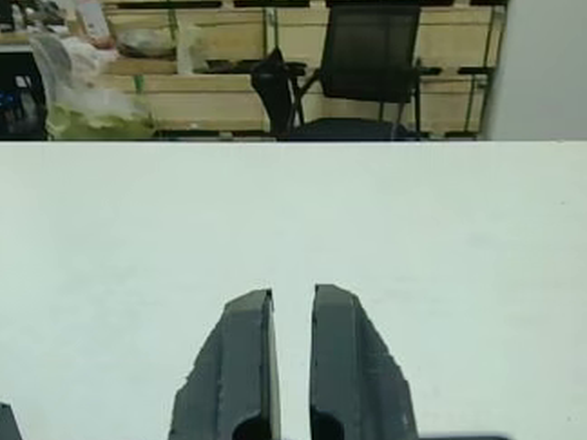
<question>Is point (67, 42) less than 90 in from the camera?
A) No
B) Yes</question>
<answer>A)</answer>
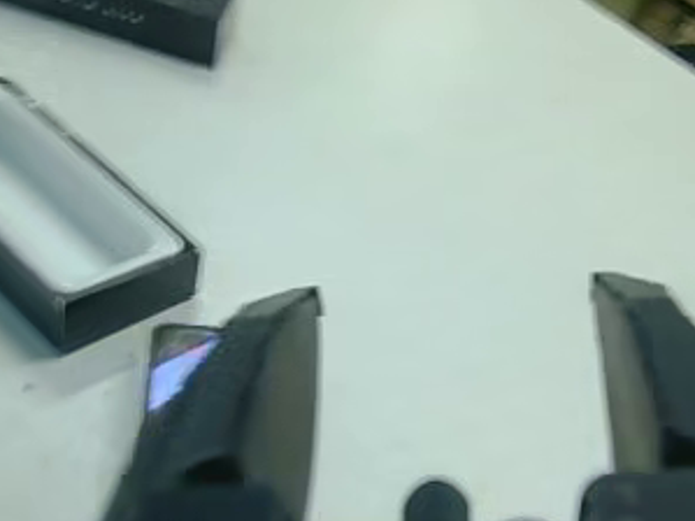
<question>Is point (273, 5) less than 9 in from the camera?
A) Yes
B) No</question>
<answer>B)</answer>
